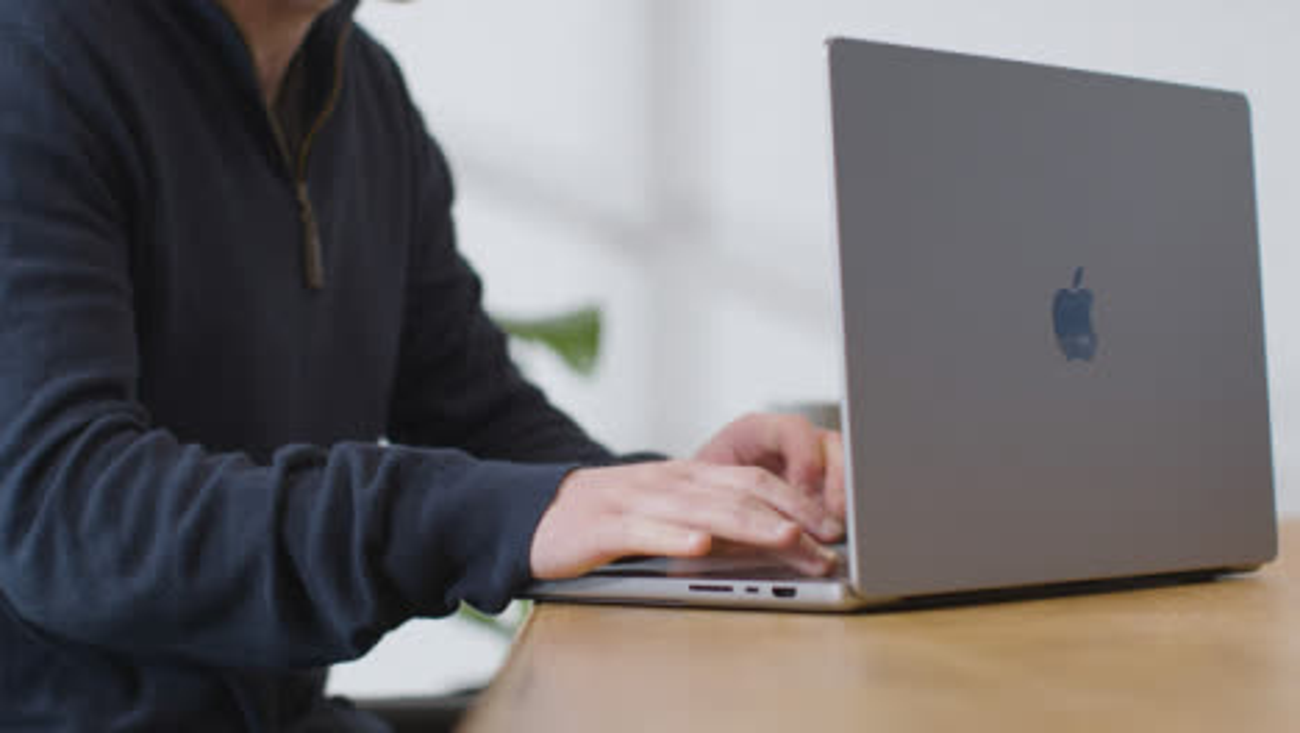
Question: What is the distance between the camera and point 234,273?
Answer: 112.5 cm

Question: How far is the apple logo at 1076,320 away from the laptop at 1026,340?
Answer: 3.6 cm

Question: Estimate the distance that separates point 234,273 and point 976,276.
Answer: 48.2 cm

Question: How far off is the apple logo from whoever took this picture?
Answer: 88.7 cm

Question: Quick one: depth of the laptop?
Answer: 86.7 cm

